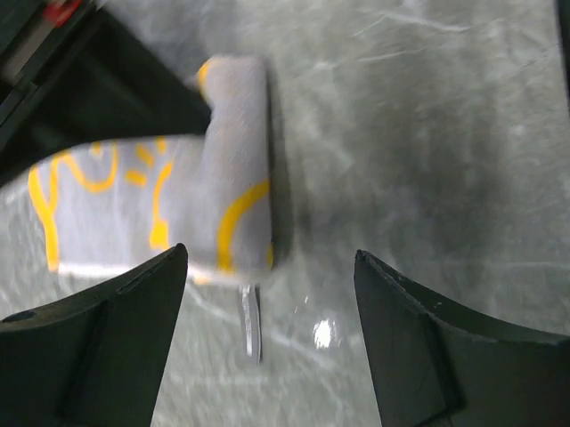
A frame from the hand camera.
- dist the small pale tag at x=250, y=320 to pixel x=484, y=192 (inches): 6.1
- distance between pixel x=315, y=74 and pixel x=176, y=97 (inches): 3.0
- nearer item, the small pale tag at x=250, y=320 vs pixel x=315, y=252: pixel x=315, y=252
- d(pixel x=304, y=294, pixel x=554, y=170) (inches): 5.2
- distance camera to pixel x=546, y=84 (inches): 5.4
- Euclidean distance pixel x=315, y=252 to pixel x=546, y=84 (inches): 5.0
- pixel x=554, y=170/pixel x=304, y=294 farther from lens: pixel x=304, y=294
